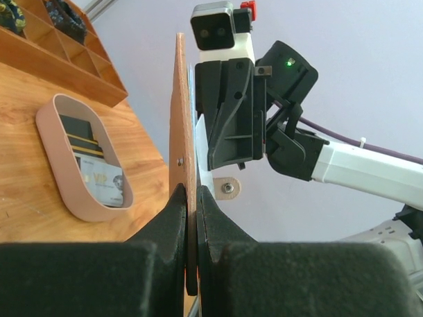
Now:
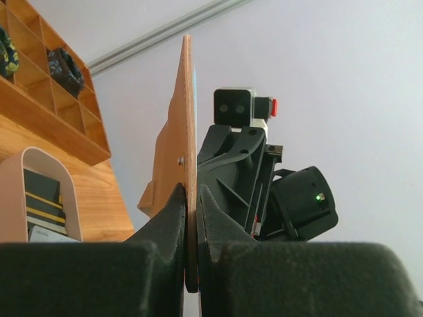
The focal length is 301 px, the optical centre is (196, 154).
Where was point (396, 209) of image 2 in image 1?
[409, 96]
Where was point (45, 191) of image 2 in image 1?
[80, 131]
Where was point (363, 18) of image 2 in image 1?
out of view
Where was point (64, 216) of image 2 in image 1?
[101, 150]
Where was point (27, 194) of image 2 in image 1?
[68, 135]
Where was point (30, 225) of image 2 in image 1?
[77, 158]
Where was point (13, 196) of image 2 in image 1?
[56, 139]
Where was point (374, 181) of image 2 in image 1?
[385, 72]
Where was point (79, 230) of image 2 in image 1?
[118, 162]
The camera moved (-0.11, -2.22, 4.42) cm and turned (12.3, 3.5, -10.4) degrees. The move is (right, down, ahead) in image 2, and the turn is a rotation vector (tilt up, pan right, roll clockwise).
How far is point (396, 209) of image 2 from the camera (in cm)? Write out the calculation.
Same point in image 1: (409, 96)
Lens distortion: small
Without the rotation = (409, 96) rotated by (-12.3, -3.5, 10.4) degrees = (383, 198)
Parallax in x = 383 − 396 = -13 px
Pixels from centre = 383 − 196 = 187 px
Depth = (focal length × move right − pixels from centre × move ahead) / parallax = (301 × (-0.11) − 187 × 4.42) / (-13) = (-33.11 − 826.54) / (-13) = -859.65 / (-13) = 66.1 cm
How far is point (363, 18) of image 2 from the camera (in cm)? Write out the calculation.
Same point in image 1: out of view, so can't triangulate
Estimated depth ≈ 75.6 cm
